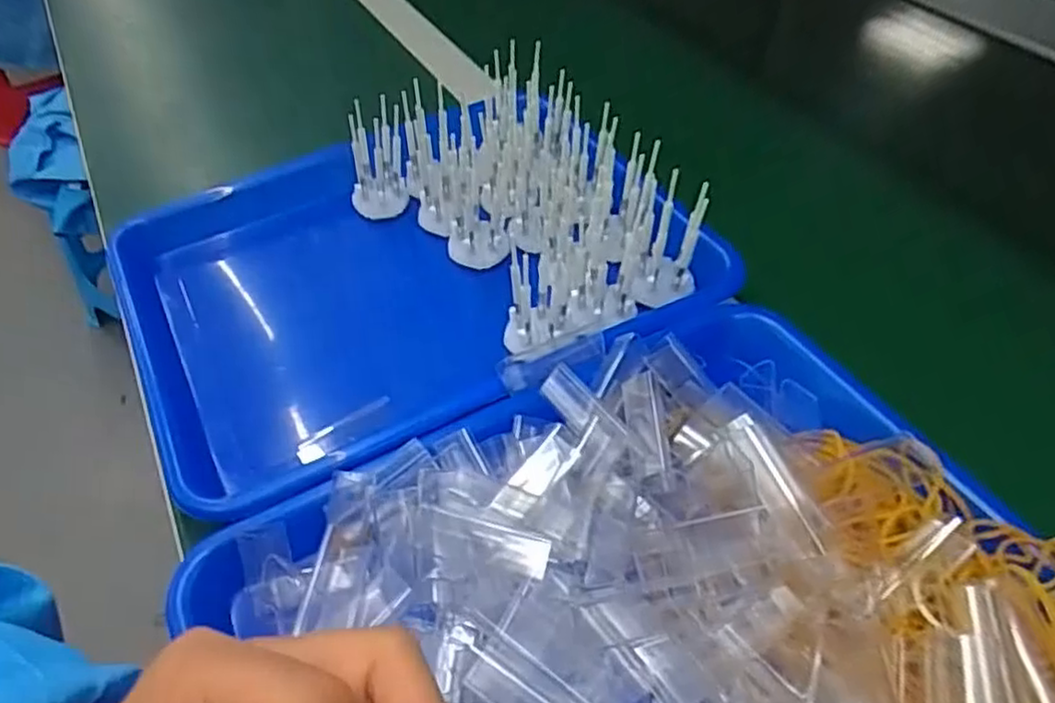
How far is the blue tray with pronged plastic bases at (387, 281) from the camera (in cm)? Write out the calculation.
Edge pixels: (155, 437), (710, 185)
True size ≈ 37.5 cm
Size in the image = √((710 − 155)² + (437 − 185)²) = 610 px
Focal length ≈ 710 px
Distance from the camera = focal length × true size ÷ size in the image = 710 × 37.5 ÷ 610 = 43.6 cm
